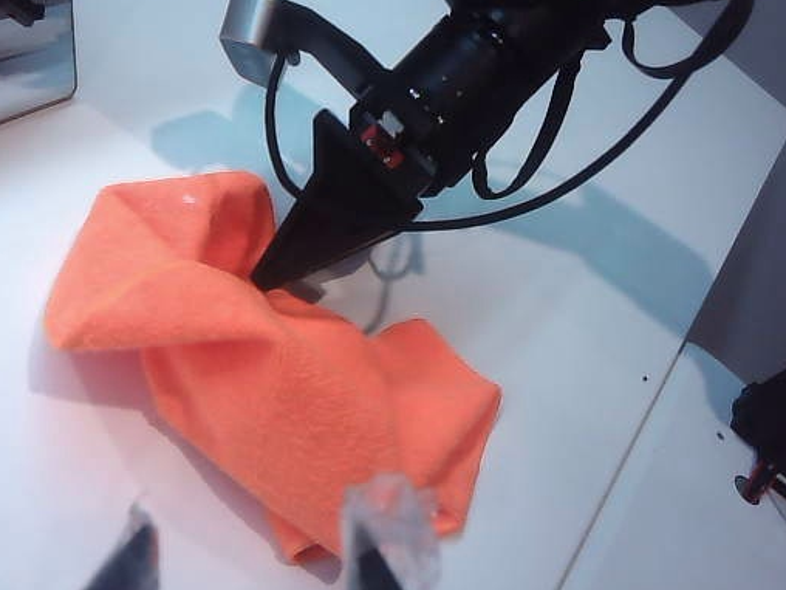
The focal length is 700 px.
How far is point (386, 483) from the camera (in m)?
0.27
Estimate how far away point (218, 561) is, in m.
0.28
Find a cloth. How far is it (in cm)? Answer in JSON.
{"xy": [304, 404], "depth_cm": 25.7}
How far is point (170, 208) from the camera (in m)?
0.30
